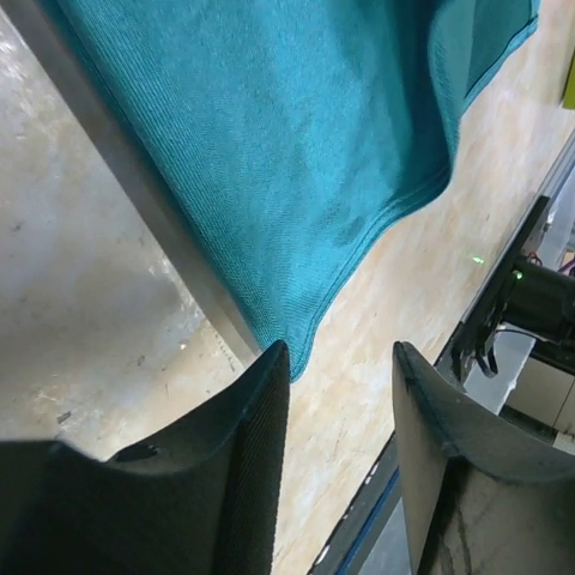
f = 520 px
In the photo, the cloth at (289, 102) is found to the left of the gripper.
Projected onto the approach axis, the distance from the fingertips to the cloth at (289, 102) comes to 4.9 centimeters.
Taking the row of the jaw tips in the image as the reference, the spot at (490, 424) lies below it.
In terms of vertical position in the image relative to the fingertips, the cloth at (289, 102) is further up.
